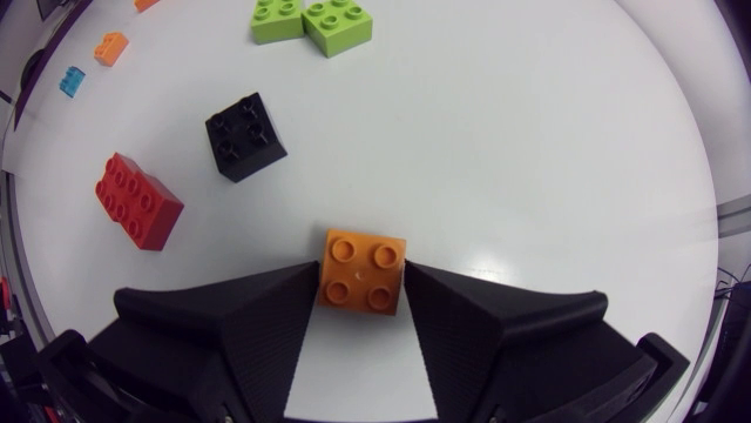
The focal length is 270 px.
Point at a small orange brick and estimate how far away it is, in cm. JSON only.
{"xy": [365, 269], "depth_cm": 10.1}
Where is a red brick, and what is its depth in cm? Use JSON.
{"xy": [139, 201], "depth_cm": 10.2}
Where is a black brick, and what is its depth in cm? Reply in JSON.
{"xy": [245, 136], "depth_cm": 11.0}
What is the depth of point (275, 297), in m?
0.08
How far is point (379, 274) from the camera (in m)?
0.10
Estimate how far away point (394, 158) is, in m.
0.13
